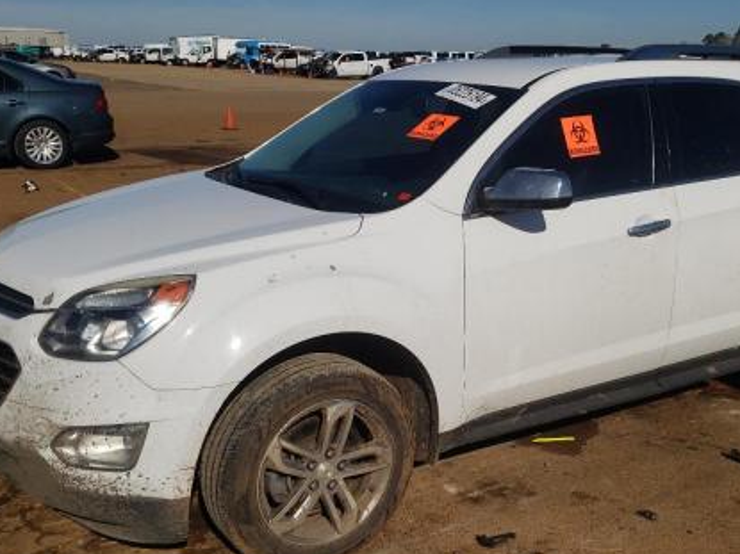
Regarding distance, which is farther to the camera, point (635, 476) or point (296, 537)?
point (635, 476)

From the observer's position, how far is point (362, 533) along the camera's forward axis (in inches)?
130

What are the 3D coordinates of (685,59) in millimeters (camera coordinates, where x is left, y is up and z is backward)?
(-1508, 1039, -4250)

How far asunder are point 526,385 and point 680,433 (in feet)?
4.20

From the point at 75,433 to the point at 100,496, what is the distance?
22cm

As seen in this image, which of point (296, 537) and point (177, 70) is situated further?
point (177, 70)

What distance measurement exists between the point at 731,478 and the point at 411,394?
163cm

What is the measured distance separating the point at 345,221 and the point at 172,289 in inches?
26.9

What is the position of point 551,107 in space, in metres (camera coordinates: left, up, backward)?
(-0.76, 0.70, -3.71)

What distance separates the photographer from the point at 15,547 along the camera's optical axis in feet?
11.1

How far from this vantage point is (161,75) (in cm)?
5868

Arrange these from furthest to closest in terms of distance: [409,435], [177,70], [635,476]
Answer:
[177,70] → [635,476] → [409,435]

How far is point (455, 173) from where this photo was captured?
11.3 ft

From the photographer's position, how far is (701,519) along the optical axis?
3.58 meters

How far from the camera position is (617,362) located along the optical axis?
3.88 metres

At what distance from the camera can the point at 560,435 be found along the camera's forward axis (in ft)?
14.5

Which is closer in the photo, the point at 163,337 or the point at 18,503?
the point at 163,337

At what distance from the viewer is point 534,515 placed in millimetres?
3608

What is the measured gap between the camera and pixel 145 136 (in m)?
18.5

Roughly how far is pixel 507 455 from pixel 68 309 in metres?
2.18

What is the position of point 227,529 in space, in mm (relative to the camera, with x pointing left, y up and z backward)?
(486, -864, -3037)

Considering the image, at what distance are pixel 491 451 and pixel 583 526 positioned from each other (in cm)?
78

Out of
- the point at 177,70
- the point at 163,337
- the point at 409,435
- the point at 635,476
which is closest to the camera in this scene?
the point at 163,337
